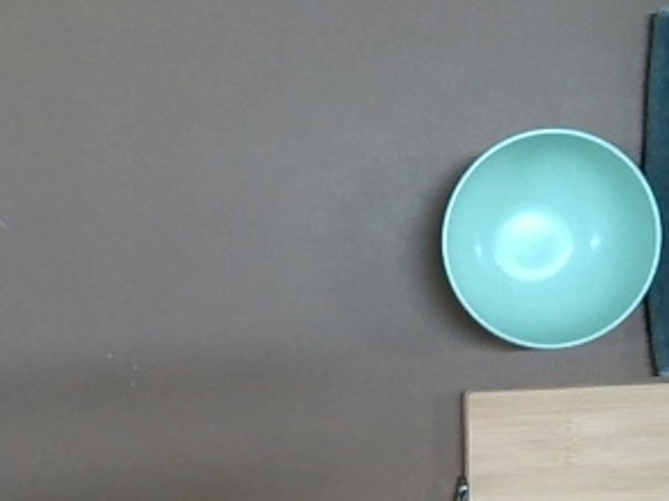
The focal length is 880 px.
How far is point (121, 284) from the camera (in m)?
0.595
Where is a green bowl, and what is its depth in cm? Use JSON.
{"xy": [552, 223], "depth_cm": 57.3}
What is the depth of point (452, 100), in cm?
57.7
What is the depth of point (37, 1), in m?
0.577
